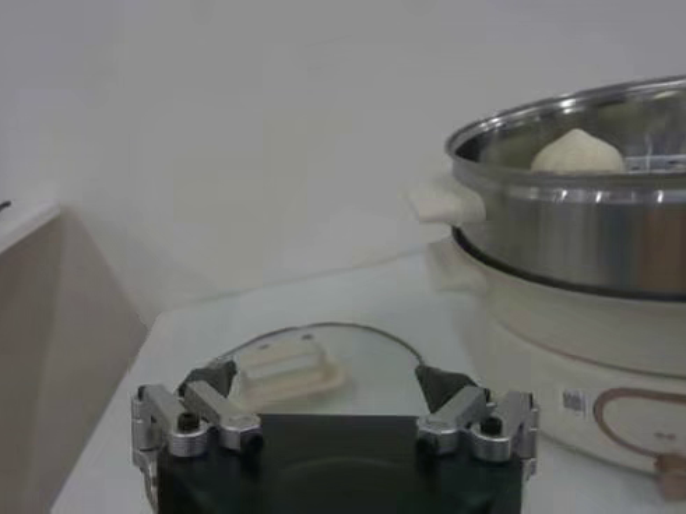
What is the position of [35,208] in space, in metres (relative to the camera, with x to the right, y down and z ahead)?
(-0.418, -0.066, 0.592)

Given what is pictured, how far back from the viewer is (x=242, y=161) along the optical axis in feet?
2.062

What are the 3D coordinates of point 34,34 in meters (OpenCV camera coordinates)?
(-0.386, -0.278, 0.542)

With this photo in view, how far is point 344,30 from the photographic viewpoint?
0.577 metres

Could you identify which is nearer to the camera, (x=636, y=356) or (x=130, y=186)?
(x=636, y=356)

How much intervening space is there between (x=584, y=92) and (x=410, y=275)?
30.2 centimetres

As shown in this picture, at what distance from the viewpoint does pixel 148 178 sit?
624 mm

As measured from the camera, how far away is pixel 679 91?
16.70 inches

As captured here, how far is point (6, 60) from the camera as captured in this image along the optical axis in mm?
551

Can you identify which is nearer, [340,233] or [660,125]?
[660,125]

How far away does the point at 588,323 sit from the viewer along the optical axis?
0.290 meters

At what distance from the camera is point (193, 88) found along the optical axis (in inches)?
23.05

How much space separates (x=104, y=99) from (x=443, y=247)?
48.1 cm

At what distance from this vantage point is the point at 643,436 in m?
0.302

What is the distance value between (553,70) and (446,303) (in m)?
0.342

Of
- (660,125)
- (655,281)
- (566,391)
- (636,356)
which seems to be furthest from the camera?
(660,125)

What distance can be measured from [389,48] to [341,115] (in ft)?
0.332

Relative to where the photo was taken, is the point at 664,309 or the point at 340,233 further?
the point at 340,233

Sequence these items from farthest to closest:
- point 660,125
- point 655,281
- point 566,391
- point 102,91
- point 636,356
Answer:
point 102,91
point 660,125
point 566,391
point 636,356
point 655,281

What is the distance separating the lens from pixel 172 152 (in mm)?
614

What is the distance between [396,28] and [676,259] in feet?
1.502

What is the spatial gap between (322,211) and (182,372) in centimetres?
29.1

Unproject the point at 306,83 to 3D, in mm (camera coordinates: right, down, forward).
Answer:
(-48, -226, 597)
